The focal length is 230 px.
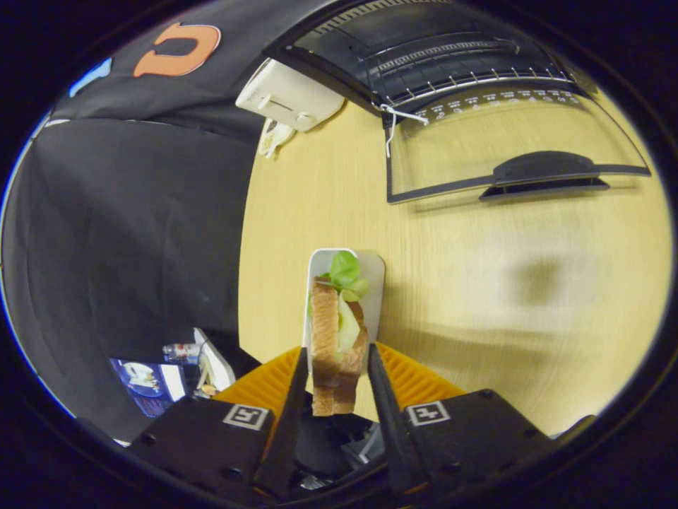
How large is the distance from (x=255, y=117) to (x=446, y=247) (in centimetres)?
78.4

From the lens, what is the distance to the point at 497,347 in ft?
0.481

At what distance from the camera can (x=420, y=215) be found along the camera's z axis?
22.6cm

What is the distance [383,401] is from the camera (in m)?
0.075

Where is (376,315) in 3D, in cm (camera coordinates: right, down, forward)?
(4.1, 7.7, 23.9)

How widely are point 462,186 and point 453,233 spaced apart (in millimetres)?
53

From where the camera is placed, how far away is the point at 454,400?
2.39 inches

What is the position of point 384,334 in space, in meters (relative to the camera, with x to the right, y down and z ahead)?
(0.051, 0.102, 0.235)

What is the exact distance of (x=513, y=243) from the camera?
6.11 inches

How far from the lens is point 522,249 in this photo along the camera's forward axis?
148mm

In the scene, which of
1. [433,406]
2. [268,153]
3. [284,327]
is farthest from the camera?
[268,153]

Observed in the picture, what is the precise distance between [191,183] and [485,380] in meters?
0.949

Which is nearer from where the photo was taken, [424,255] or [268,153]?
[424,255]

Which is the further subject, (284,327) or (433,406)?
(284,327)

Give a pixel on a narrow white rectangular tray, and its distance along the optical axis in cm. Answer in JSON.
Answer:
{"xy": [376, 283], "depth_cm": 23.5}

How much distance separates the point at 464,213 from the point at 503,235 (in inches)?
1.85

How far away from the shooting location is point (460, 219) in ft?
0.637

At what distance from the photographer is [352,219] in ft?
0.958
